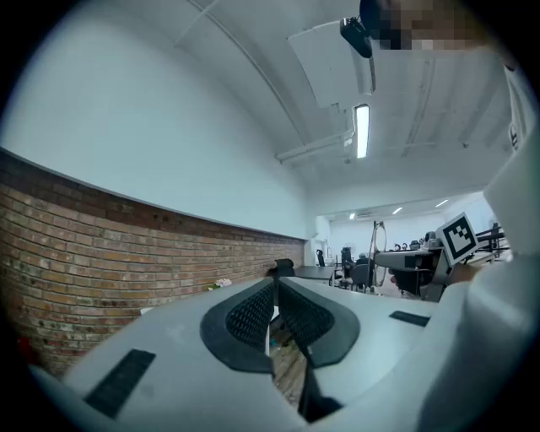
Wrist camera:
Operator: Which is farther out, the spot at (175, 170) or the spot at (315, 311)?
Robot: the spot at (175, 170)
Operator: What's the spatial distance between the spot at (330, 299) and the spot at (203, 194) in mm? No need to be exact.
Robot: approximately 1053 mm
Operator: Give me the range from the camera to the spot at (264, 226). Measure in mm. No need to be exact.
Robot: approximately 1614 mm
Operator: distance from the spot at (206, 264) to the spot at (343, 161) in mm? No need to be exact.
Robot: approximately 2935 mm
Operator: Not the pixel distance, the real one: how far is the spot at (175, 170) from the spot at (264, 226) in mm? No need to be exact.
Robot: approximately 1141 mm
Operator: What depth would a depth sensor at the camera report for the spot at (206, 264) in mm? No need to be exact.
Robot: approximately 987 mm
Operator: Would you say the spot at (330, 299) lies more than 120 mm from where the camera is?
Robot: no
Operator: Guess how far the spot at (343, 161) is from the lens. Measure in mm. No need to be exact.
Robot: approximately 2353 mm
